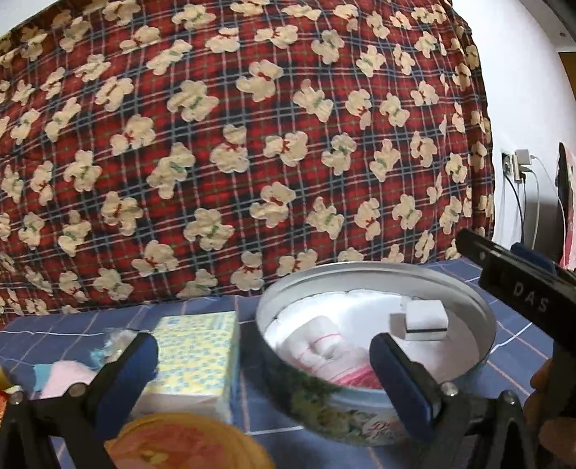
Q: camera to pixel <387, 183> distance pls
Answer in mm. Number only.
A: 474
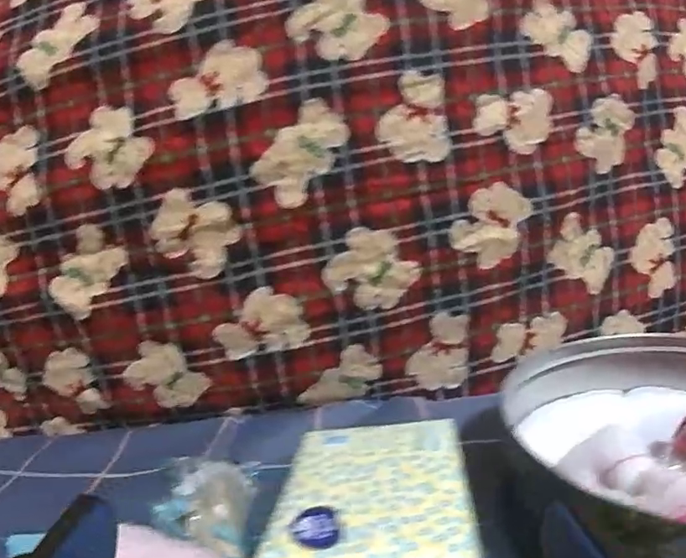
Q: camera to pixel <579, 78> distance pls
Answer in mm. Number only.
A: 413
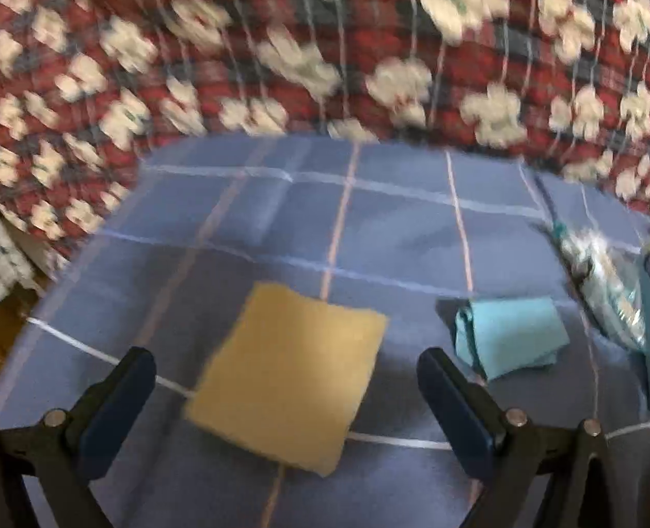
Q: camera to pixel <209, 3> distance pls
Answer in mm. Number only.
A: 193
